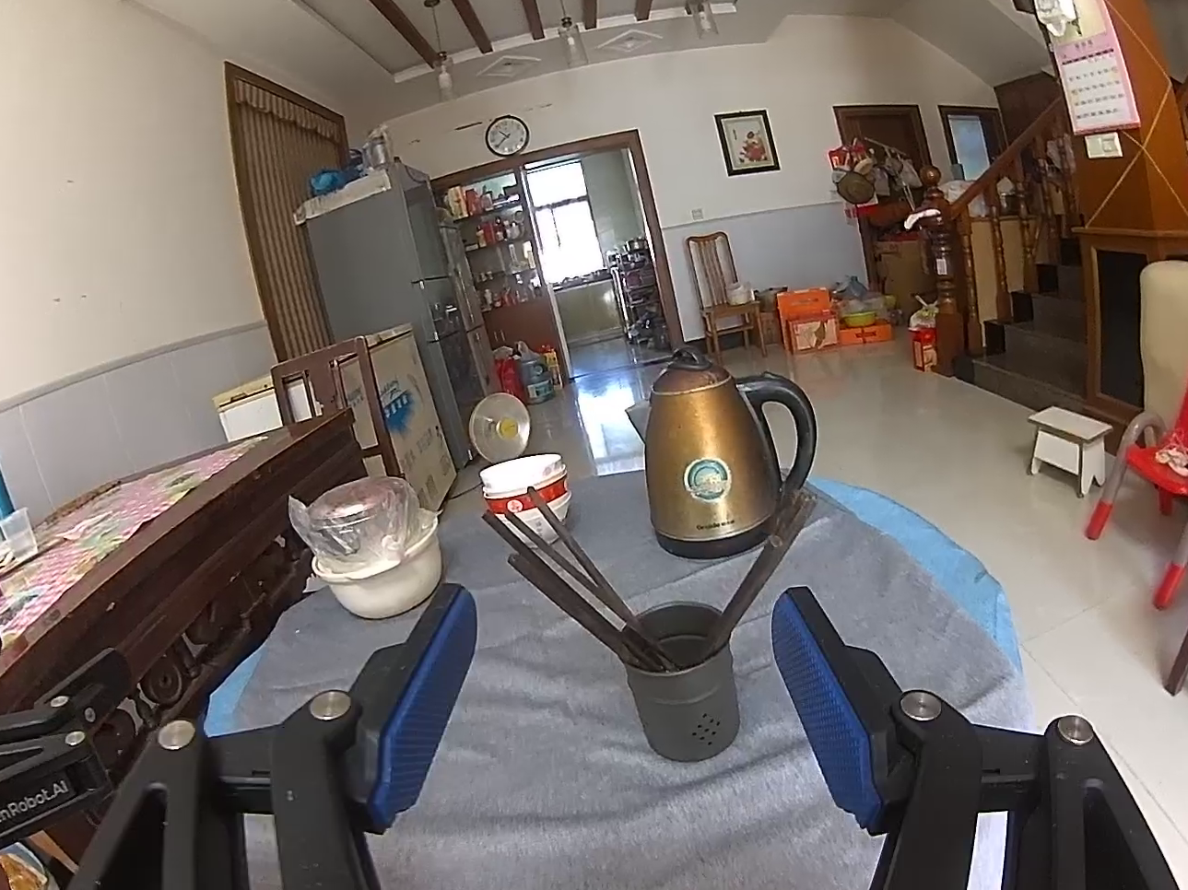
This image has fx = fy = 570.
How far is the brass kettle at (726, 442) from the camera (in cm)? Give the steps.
Actual size ≈ 21.8 cm
Edge pixels: (692, 556), (746, 377)
Size in the image = √((746 − 692)² + (556 − 377)²) = 187 px
Depth = focal length × actual size ÷ size in the image = 570 × 21.8 ÷ 187 = 66.4 cm
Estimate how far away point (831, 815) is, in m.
0.30
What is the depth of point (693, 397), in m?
0.63
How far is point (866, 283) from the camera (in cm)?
473.9
